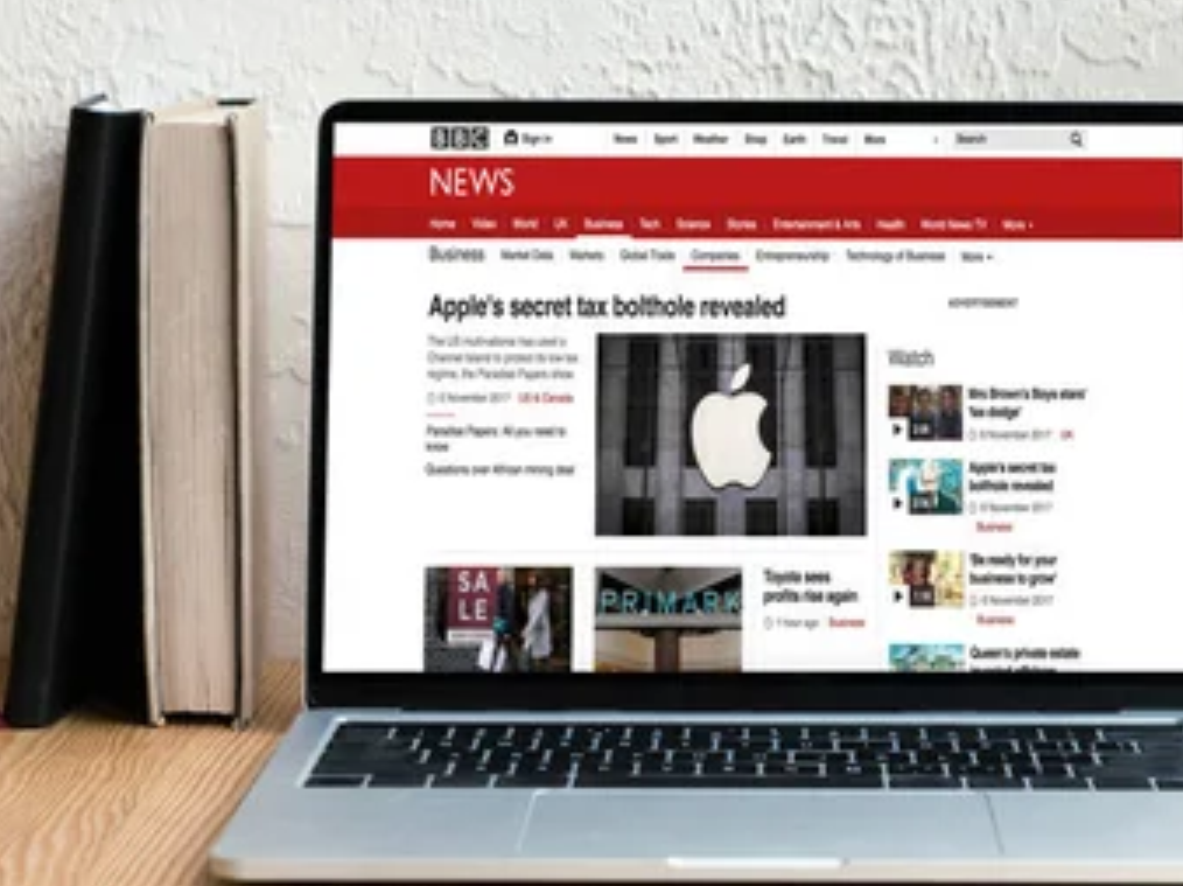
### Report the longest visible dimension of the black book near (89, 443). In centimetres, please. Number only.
20.9

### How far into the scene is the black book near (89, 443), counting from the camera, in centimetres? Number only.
117.6

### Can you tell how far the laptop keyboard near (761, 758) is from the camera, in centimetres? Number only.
110.5

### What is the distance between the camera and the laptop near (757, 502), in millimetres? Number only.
1164

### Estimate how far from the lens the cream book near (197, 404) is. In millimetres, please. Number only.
1165

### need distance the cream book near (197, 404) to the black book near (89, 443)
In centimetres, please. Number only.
4.2

